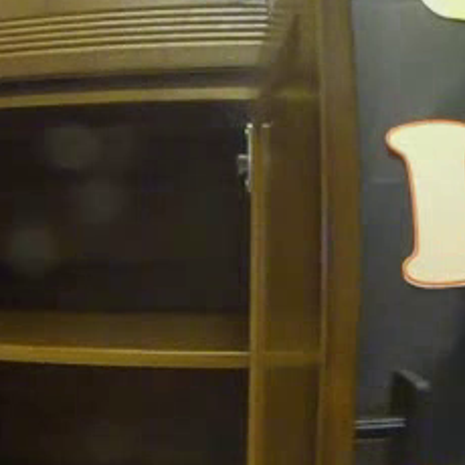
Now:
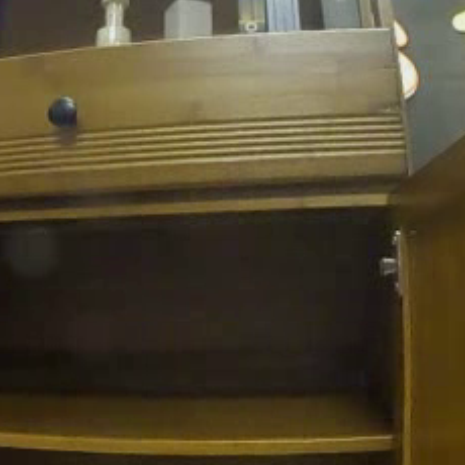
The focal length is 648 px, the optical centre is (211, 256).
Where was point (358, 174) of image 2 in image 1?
[212, 65]
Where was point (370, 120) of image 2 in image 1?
[232, 10]
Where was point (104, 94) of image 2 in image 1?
out of view
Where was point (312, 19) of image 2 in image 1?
out of view
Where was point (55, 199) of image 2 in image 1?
out of view
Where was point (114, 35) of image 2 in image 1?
out of view
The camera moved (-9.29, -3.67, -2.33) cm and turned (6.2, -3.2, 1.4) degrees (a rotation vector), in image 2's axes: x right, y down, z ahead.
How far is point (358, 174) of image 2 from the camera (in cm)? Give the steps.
Same point in image 1: (212, 65)
Lens distortion: too large to triangulate
Depth by eye: about 50.3 cm
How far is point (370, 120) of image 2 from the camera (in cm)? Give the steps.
Same point in image 1: (232, 10)
Lens distortion: too large to triangulate
Depth by eye: about 51.1 cm
